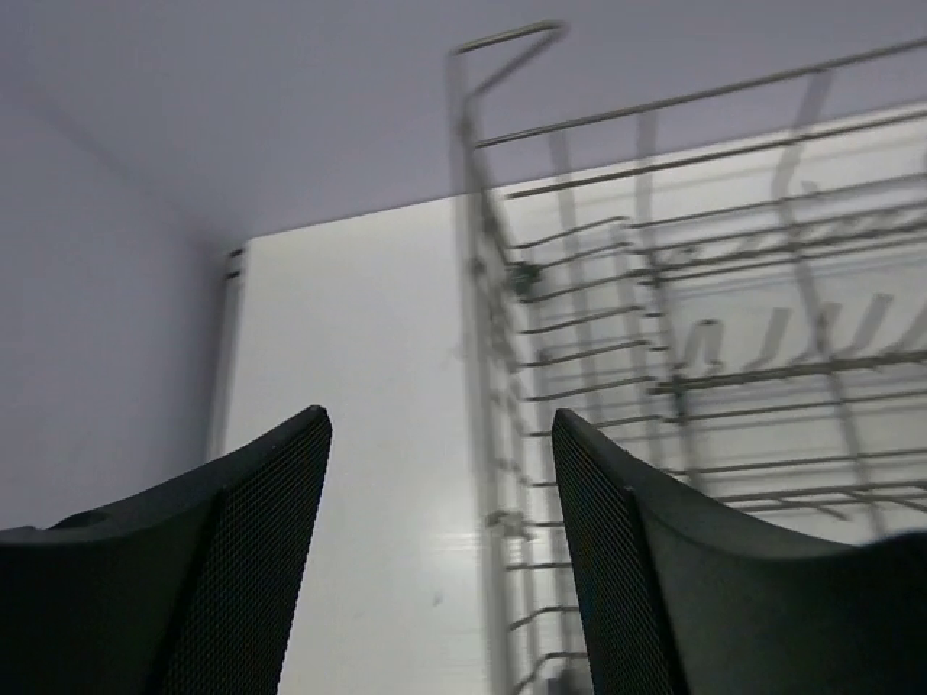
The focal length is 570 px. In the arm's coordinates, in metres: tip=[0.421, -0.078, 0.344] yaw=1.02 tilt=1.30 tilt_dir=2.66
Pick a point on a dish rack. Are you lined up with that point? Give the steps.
Dish rack: pixel (719, 300)
Going straight down, the gripper lands at: (558, 539)
Gap right in the image ≈ 0.146 m
Gap up in the image ≈ 0.191 m
Image right, in the arm's axes = (cos(yaw), sin(yaw)) = (cos(1.02), sin(1.02)) = (0.523, 0.852)
Image up, in the arm's axes = (-sin(yaw), cos(yaw)) = (-0.852, 0.523)
Move = gap right * image right + gap up * image up = 0.146 * (0.523, 0.852) + 0.191 * (-0.852, 0.523) = (-0.086, 0.224) m
Goal = tip + move = (0.421, -0.078) + (-0.086, 0.224) = (0.335, 0.146) m
Distance to move = sqrt((-0.086)^2 + 0.224^2) = 0.240 m
Lined up (within 0.02 m)? 0.240 >= 0.02, so no
